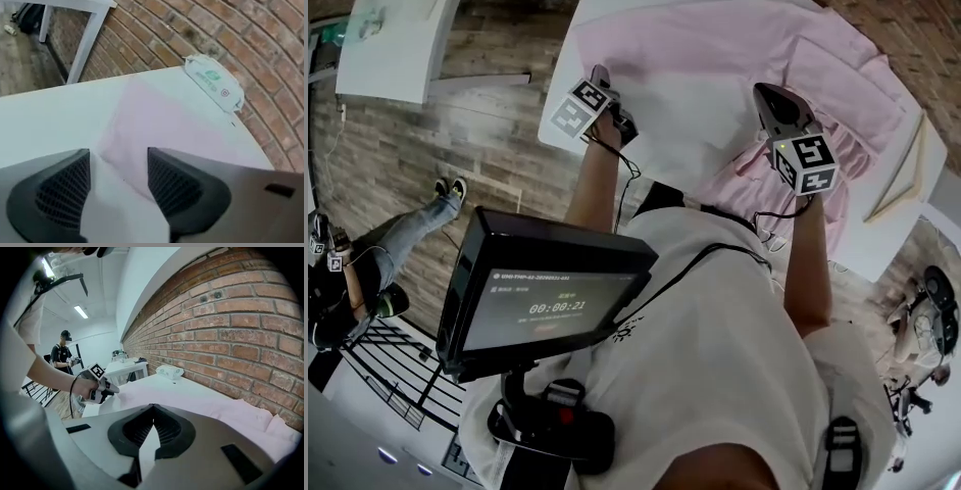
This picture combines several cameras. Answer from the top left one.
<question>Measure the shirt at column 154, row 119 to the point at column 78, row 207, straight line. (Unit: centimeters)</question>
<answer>Looks like 12.8 cm.</answer>
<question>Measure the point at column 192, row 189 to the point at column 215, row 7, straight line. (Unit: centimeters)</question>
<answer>Looks like 49.6 cm.</answer>
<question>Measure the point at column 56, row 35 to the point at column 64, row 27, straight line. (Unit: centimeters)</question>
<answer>Looks like 19.0 cm.</answer>
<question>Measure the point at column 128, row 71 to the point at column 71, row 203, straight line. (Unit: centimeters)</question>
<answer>Looks like 59.5 cm.</answer>
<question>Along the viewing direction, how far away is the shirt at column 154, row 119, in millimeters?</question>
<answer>185 mm from the camera.</answer>
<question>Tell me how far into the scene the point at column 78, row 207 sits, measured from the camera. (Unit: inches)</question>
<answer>I'd estimate 3.5 in.</answer>
